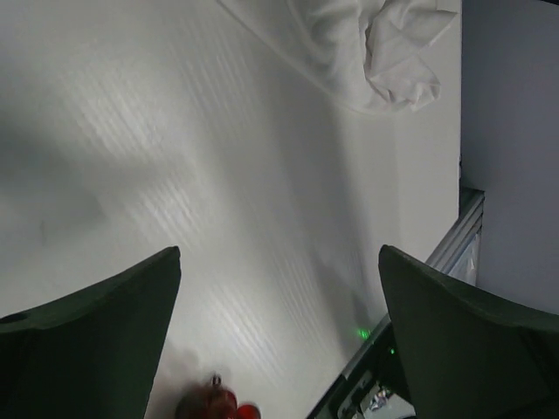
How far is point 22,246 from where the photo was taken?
0.144 metres

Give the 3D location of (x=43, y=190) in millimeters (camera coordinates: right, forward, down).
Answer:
(-102, 144, -9)

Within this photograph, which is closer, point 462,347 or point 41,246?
point 462,347

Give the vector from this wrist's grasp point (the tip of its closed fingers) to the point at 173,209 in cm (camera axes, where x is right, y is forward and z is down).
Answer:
(-5.8, 3.8, -1.9)

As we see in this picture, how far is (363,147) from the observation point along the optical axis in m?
0.293

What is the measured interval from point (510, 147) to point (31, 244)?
21.89 inches

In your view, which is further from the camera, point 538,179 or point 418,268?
point 538,179

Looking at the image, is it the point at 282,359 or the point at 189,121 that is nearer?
the point at 189,121

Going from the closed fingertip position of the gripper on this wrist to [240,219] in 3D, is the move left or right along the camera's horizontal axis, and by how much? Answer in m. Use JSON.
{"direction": "left", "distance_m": 0.025}

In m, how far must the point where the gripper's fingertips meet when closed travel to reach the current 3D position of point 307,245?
0.129

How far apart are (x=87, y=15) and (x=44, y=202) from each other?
80 mm

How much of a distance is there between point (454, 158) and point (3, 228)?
45.9cm

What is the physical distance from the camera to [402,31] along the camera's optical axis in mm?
247

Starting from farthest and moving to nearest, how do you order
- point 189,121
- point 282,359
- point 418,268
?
point 282,359 > point 189,121 > point 418,268

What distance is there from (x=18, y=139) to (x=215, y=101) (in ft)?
0.300

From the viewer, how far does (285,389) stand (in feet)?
1.022

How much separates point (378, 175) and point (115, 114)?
0.777 feet

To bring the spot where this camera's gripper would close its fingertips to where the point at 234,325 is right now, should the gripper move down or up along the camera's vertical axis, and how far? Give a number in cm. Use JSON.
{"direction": "down", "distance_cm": 6.3}

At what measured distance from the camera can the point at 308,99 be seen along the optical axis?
0.766ft

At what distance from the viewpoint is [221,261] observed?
22.0cm

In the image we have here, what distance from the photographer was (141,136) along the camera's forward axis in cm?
16.6

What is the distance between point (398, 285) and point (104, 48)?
0.154 metres

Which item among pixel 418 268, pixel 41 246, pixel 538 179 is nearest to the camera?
pixel 418 268

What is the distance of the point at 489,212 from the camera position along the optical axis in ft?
1.873

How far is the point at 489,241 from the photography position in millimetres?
606

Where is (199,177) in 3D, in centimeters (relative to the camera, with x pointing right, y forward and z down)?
(-4.7, 19.3, -2.0)

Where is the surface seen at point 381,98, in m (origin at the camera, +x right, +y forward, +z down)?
(0.080, 0.276, -0.093)
